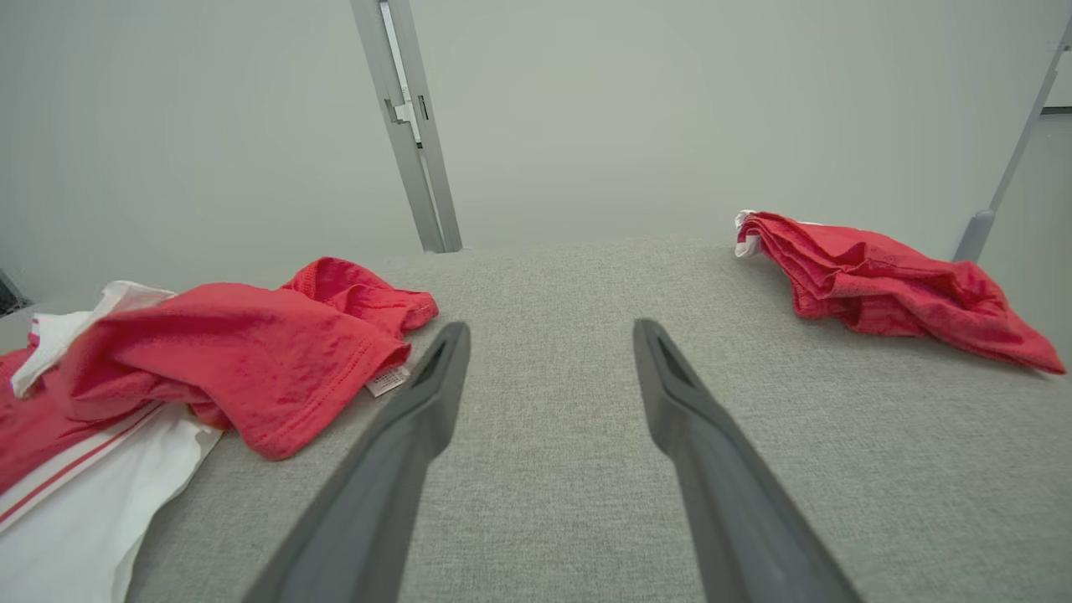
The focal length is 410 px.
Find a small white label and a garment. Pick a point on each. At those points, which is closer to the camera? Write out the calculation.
Small white label: pixel (381, 382), depth ≈ 26.5 cm
Garment: pixel (865, 281), depth ≈ 23.8 cm
Comparison: 23.8 < 26.5
Closer to the camera: garment
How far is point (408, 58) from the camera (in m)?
0.608
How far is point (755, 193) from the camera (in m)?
0.698
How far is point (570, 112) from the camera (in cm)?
63.8
